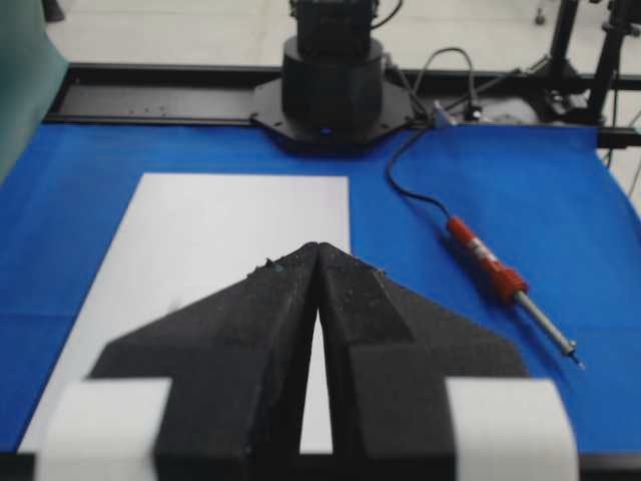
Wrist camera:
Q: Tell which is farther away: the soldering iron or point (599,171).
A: Looks like point (599,171).
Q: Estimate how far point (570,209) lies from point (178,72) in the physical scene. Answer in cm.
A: I get 53.6 cm.
